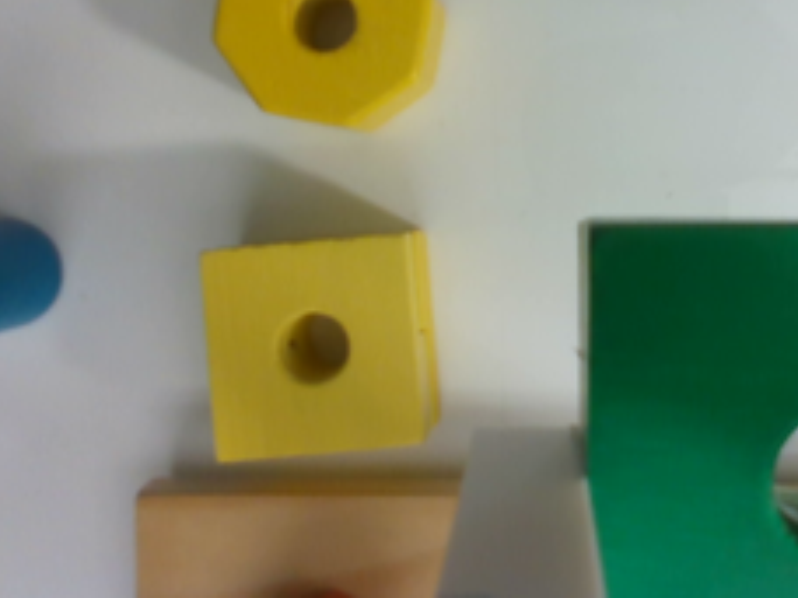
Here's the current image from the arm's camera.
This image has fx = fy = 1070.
Does the yellow square block at pixel x=320, y=344 fit in 0.021 m of space side to side?
No.
Distance of the yellow square block at pixel x=320, y=344 from the lens (metres)? Round it. Digits only.
0.28
